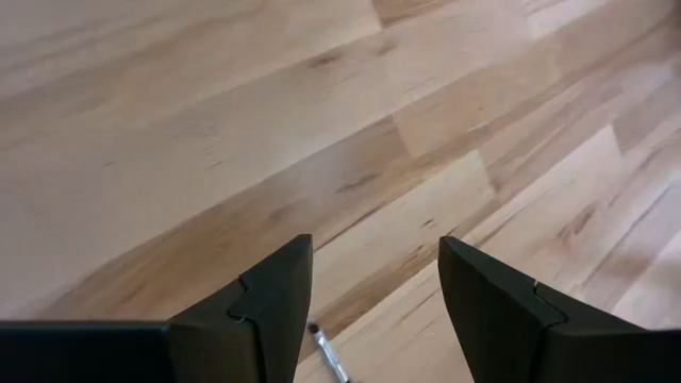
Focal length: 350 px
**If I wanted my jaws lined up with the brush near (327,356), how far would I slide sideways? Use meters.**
0.018 m left

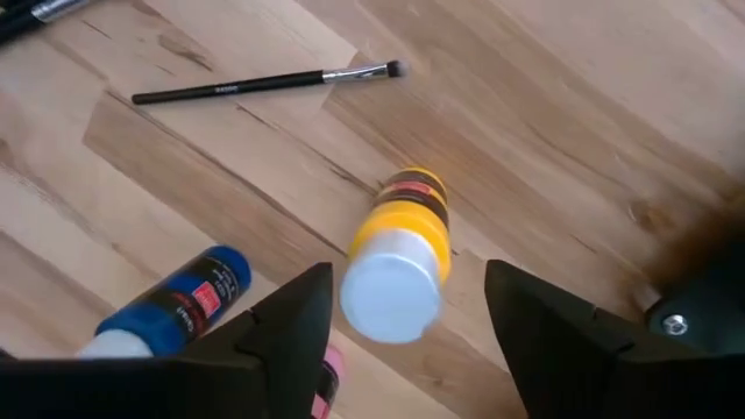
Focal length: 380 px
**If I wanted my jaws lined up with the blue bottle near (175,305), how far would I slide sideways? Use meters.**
0.099 m left

